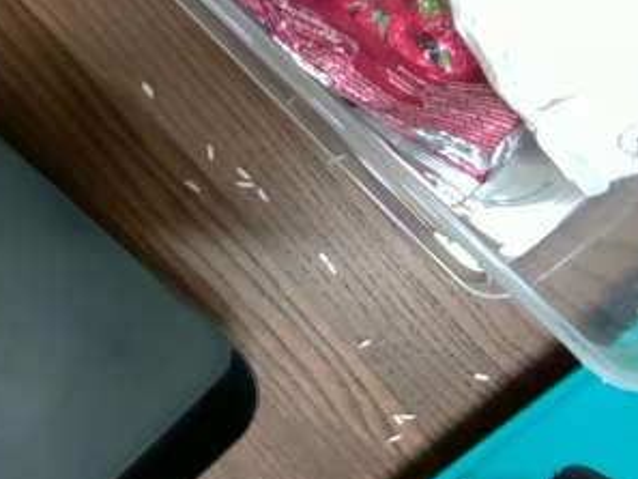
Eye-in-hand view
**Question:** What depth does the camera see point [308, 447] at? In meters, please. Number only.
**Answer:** 0.305

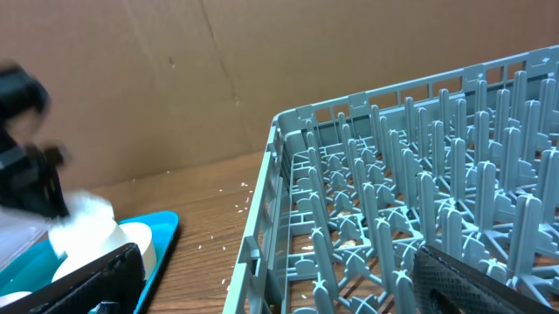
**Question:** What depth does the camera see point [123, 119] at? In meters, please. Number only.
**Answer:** 0.636

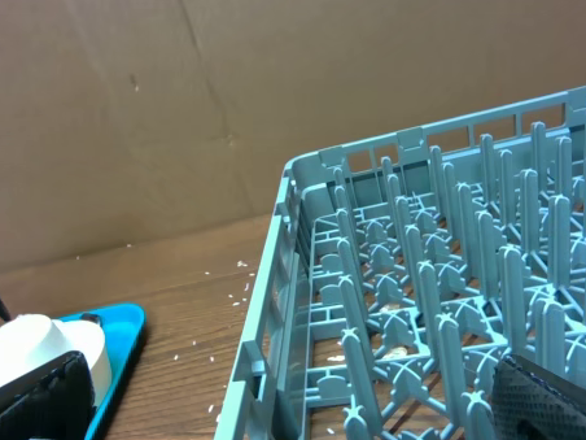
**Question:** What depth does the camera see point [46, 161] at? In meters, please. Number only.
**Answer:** 0.632

